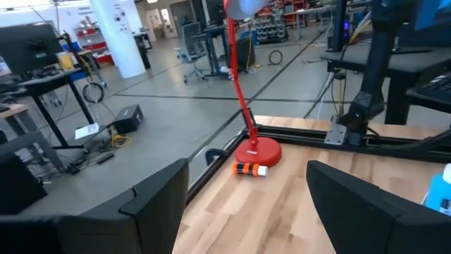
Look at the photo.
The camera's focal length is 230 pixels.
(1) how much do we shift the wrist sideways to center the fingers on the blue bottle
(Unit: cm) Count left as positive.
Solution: -31.5
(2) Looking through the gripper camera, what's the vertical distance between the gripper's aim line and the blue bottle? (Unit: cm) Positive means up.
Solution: -15.9
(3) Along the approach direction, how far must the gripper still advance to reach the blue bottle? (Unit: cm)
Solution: 19.7
